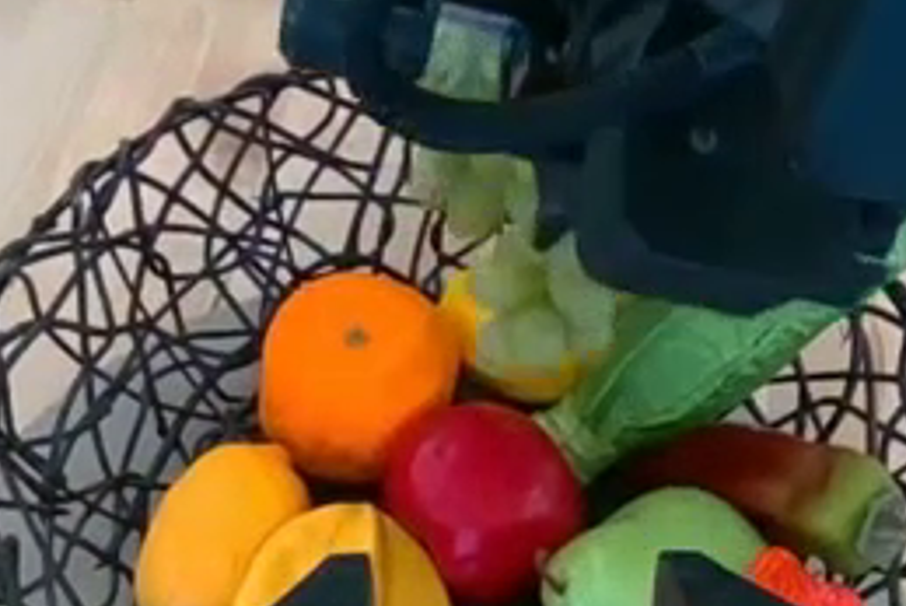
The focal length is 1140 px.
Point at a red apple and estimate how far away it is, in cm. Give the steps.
Location: (484, 492)
Opposite edges: (425, 542), (555, 441)
Apparent span = √((555 - 425)² + (542 - 441)²) = 165 px
True span ≈ 5.6 cm
Depth = focal length × true span / apparent span = 1140 × 5.6 / 165 = 38.7 cm
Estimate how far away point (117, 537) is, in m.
0.402
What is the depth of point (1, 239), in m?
0.503
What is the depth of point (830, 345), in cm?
44.3
